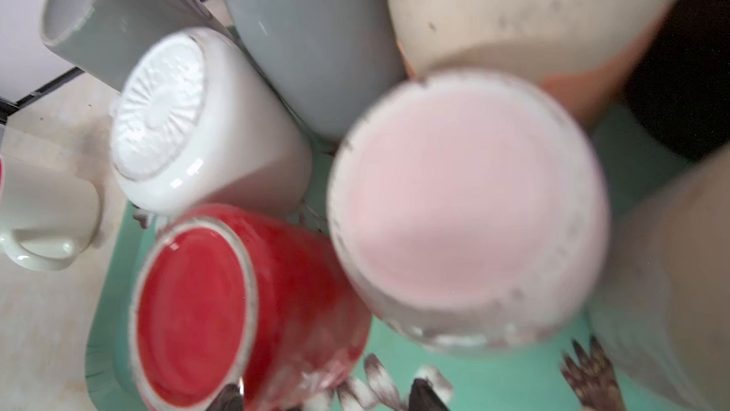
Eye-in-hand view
Relative to the photo, should the red mug at (248, 310) be pushed down or up so it arrives at the white mug at (31, 208)?
up

Does moving the green tray at (513, 401) to where the white mug at (31, 208) is mean moving it farther from the camera or closer to the camera?
farther

To avoid a collision with the green tray at (513, 401), should the gripper sidestep left or right?
left

which vertical way in the frame should the gripper move to line up with the green tray at (513, 401)?
down

So to get the white mug at (31, 208) to the red mug at (248, 310), are we moving it closer to the camera or farther from the camera?
closer

If a person carried the handle at (34, 262) to the green tray at (513, 401), would they be moving it farther from the camera or closer to the camera?
closer

right or left: where does the handle at (34, 262) have to go to get to the green tray at (513, 401)?
right

